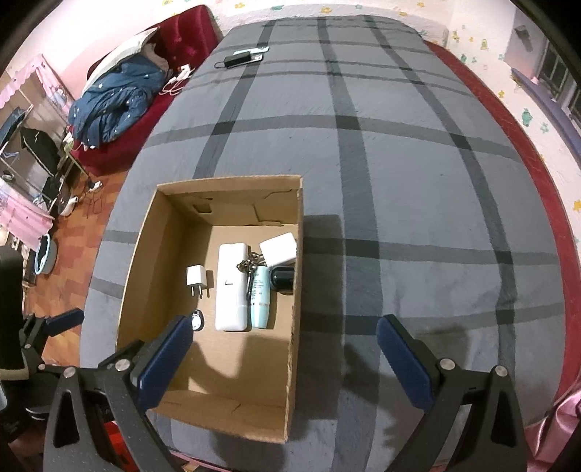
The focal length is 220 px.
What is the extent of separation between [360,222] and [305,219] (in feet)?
0.295

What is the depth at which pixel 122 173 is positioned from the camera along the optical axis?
4.566 feet

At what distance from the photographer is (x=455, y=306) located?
0.273m

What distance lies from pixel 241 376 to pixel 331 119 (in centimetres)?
53.9

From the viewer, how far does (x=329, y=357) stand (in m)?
0.272

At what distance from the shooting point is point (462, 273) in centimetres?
29.2

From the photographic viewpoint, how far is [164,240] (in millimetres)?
302

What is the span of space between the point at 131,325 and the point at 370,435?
35.9 cm

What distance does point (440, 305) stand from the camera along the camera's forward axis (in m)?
0.280

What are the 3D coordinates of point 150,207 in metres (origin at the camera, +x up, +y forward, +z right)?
(0.044, 0.275, -0.198)

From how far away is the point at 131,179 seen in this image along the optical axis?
468 mm

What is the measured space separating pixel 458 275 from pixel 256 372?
35.2 centimetres

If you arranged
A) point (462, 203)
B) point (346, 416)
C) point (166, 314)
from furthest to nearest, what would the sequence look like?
point (462, 203) > point (166, 314) > point (346, 416)

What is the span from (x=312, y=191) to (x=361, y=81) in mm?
482

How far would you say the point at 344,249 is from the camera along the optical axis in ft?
1.103

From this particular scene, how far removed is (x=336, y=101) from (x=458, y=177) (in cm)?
35.6

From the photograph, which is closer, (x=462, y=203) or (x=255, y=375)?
(x=255, y=375)

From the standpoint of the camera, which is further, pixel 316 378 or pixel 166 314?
pixel 166 314

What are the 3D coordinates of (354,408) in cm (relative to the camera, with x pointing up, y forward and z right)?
(-23.3, 23.1, 9.0)

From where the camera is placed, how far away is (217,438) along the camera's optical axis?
21.6 cm

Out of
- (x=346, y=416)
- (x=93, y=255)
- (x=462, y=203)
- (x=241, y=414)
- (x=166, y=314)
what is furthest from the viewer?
(x=93, y=255)

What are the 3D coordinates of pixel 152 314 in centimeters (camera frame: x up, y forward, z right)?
(-10.9, 26.4, -19.9)

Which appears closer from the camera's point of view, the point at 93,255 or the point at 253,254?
the point at 253,254
